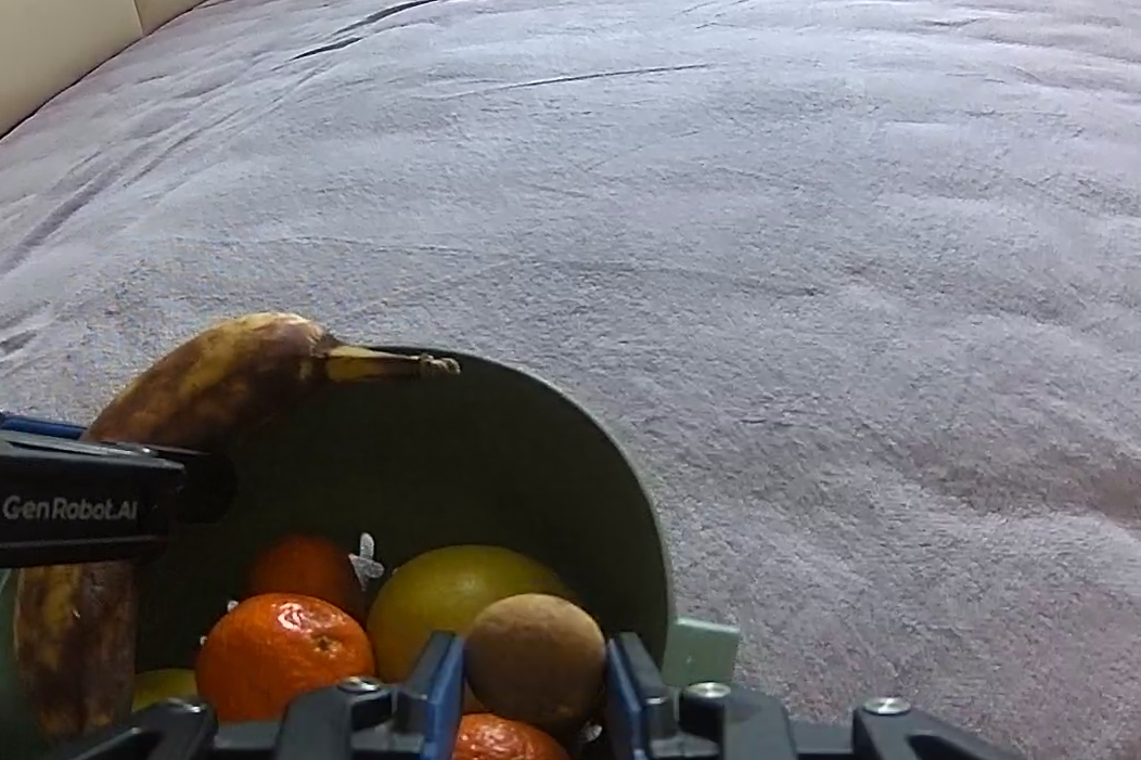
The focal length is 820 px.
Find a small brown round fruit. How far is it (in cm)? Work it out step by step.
Pixel: (534, 652)
Opposite edges: (514, 718), (555, 596)
Size in pixels = √((555 − 514)² + (718 − 596)²) = 129 px
Real size ≈ 2.3 cm
Depth = focal length × real size ÷ size in pixels = 820 × 2.3 ÷ 129 = 14.6 cm
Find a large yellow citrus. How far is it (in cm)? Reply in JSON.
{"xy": [443, 589], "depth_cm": 21.5}
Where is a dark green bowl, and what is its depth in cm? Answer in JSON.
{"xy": [479, 456], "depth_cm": 25.1}
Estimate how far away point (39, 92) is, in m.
1.034
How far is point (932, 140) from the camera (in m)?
0.457
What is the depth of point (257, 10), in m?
1.133
